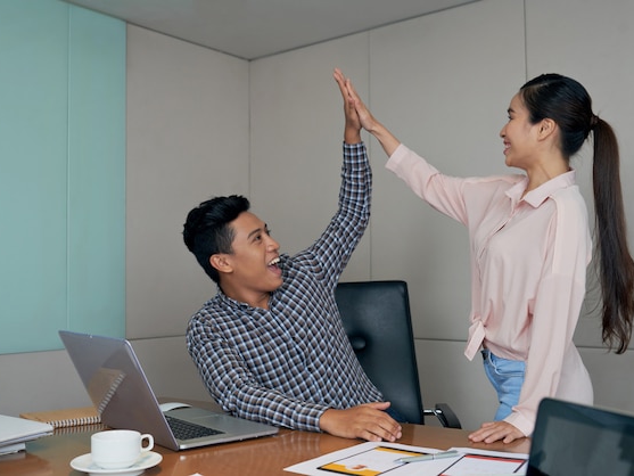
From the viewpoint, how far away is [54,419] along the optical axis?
2.09m

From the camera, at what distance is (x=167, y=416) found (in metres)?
2.08

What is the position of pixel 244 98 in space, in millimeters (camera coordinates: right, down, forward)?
(-452, -866, 4440)

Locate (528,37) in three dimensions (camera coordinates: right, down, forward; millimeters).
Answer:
(981, -931, 3307)

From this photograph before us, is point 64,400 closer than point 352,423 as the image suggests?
No

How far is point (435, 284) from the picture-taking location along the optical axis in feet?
11.8

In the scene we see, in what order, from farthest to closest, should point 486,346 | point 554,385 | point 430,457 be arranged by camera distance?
point 486,346, point 554,385, point 430,457

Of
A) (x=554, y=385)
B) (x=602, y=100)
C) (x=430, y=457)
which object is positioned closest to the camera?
(x=430, y=457)

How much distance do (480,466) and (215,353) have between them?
92 cm

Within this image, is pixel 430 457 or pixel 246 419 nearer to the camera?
pixel 430 457

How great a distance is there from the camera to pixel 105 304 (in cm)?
357

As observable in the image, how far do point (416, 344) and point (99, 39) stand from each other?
222 cm

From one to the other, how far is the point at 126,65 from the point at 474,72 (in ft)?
5.85

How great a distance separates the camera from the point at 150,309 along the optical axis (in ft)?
12.5

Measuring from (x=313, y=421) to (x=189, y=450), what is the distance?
35cm

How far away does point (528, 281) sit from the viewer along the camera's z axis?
210cm

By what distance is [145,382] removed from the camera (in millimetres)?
1621

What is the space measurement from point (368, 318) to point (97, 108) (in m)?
1.79

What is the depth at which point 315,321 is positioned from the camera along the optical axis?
8.25 feet

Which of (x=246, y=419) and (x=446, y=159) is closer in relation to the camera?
(x=246, y=419)

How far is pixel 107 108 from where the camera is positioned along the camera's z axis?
3617 mm

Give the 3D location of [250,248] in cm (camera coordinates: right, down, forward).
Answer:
(-24, 4, 256)

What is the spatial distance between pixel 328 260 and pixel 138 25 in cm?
189
